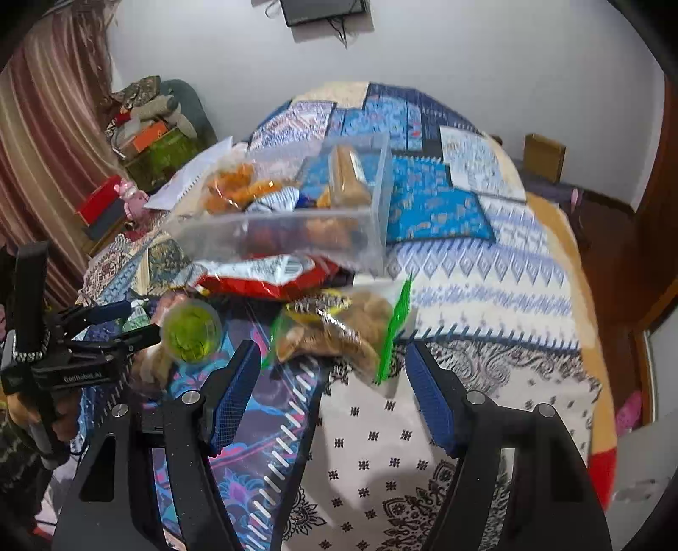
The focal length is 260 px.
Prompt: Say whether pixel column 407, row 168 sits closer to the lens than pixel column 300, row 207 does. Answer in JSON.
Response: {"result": false}

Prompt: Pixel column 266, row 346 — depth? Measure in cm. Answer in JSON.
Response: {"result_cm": 20.4}

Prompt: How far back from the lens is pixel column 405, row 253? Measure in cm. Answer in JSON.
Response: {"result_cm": 24.9}

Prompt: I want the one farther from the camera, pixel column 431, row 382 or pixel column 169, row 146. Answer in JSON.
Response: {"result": "pixel column 169, row 146"}

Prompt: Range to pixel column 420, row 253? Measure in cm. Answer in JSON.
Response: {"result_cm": 24.2}

